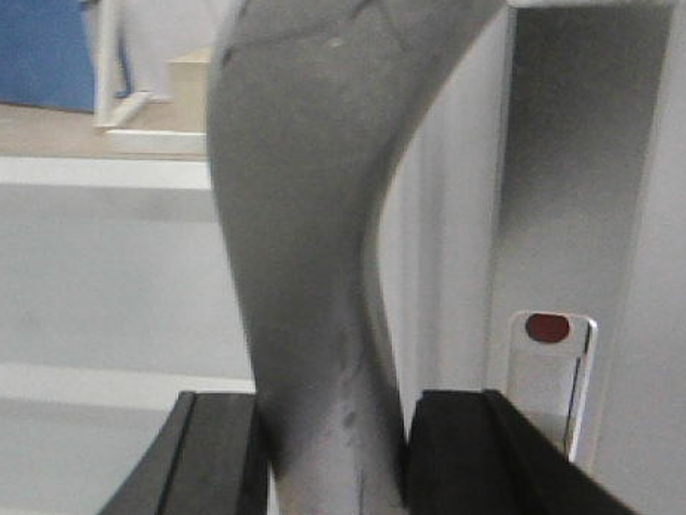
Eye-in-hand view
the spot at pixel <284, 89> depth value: 7.2 cm
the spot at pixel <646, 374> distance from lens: 20.1 cm
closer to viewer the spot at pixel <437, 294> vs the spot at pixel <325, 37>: the spot at pixel <325, 37>
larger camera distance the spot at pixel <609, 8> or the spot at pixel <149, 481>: the spot at pixel <609, 8>
